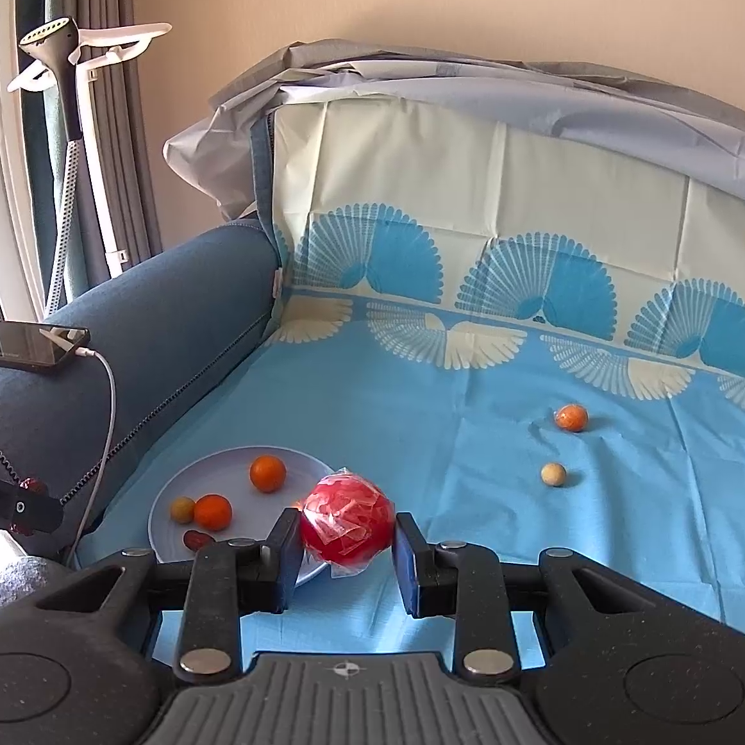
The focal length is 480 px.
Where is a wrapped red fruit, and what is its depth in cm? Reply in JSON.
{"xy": [348, 520], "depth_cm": 12.8}
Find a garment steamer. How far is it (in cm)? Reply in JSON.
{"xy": [52, 51], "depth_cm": 57.5}
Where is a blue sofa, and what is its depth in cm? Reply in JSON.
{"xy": [174, 314], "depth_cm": 60.4}
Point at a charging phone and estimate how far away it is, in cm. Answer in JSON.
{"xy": [26, 344], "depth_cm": 44.5}
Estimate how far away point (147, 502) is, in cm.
46.2
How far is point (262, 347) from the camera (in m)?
0.799
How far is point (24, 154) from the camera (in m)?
0.791
